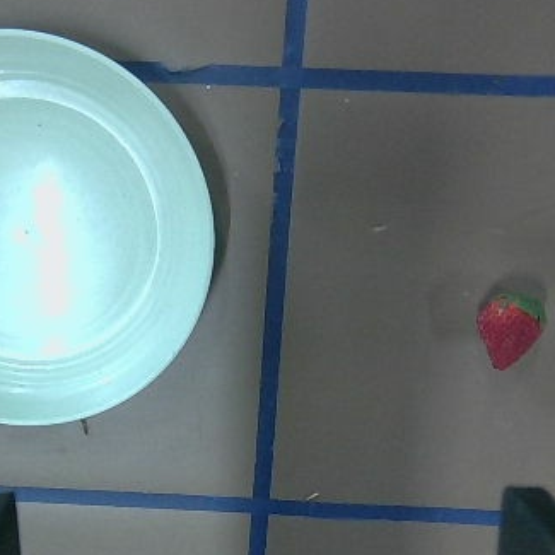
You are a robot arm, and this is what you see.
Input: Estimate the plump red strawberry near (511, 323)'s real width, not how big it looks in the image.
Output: 3.5 cm
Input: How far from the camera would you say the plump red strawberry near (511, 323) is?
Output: 39.6 cm
